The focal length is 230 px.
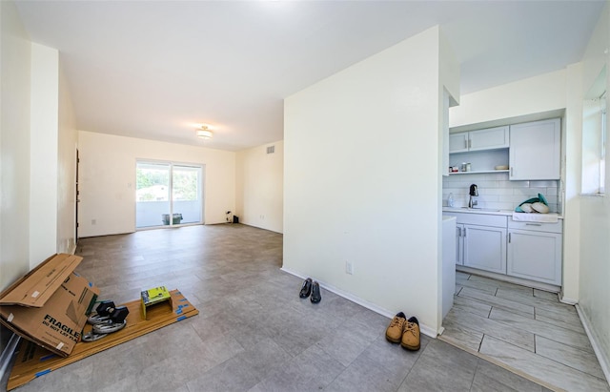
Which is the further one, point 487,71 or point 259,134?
point 259,134

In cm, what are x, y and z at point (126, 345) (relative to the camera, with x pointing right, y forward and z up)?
(-134, 171, -112)

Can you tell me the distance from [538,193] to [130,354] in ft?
15.8

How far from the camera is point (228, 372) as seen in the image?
1.48m

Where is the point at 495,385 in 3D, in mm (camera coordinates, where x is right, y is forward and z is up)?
(1157, 1388, -1154)

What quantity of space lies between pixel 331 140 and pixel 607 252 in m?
2.35

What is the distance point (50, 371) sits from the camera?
57.1 inches

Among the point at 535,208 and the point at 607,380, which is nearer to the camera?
the point at 607,380

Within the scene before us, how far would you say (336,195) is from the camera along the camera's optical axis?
262 cm

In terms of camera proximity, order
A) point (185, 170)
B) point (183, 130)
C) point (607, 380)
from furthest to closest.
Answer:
point (185, 170) → point (183, 130) → point (607, 380)

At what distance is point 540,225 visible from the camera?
271 cm

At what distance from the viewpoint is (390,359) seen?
161 centimetres

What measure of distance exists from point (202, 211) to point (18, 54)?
5977 mm

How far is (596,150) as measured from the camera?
7.39ft

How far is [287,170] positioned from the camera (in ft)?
10.8

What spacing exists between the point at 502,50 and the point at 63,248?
538 centimetres

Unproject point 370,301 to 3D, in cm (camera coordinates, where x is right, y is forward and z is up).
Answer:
(66, 231, -107)

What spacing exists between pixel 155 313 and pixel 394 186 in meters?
2.51

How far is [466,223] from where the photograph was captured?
3.26m

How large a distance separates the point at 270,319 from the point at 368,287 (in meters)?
1.01

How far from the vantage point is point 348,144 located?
97.7 inches

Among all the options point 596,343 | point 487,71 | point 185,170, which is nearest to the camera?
point 596,343
